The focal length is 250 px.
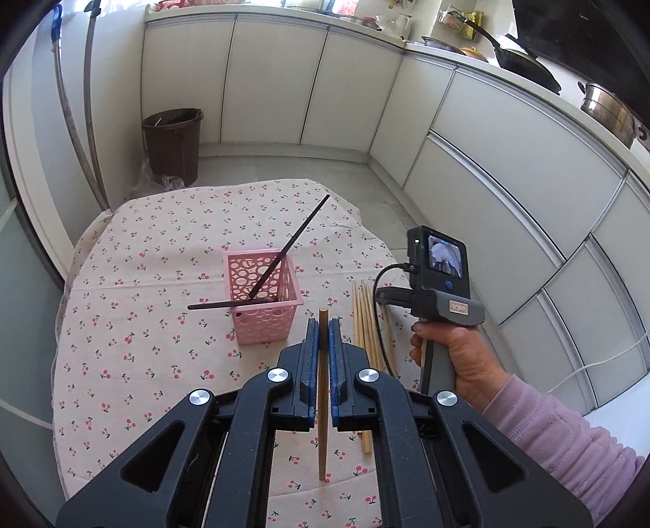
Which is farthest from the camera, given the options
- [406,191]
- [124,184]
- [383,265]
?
[406,191]

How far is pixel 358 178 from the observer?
123.4 centimetres

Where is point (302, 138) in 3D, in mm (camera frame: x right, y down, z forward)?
(-114, -638, 1149)

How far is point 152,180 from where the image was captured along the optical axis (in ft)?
2.42

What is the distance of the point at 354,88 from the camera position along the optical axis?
98.5 centimetres

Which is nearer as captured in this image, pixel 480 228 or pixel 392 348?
pixel 392 348

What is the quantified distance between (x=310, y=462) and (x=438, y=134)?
3.455ft

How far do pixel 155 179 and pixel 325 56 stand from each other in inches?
34.72

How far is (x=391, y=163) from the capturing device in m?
1.13

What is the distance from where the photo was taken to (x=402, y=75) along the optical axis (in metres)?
0.92

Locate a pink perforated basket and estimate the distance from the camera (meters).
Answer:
[264, 308], 0.233 meters

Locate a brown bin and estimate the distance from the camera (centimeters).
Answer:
(173, 142), 69.9 centimeters

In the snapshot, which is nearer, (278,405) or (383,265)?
(278,405)

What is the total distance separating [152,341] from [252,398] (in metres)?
0.29

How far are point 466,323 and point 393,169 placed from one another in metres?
1.06

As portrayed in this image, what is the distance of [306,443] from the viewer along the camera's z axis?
233 mm

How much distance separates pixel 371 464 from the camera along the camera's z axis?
0.23 m

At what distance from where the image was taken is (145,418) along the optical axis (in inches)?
7.63

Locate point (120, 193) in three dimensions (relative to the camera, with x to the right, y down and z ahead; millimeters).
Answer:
(-763, -268, 670)

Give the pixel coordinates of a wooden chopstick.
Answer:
[322,406]
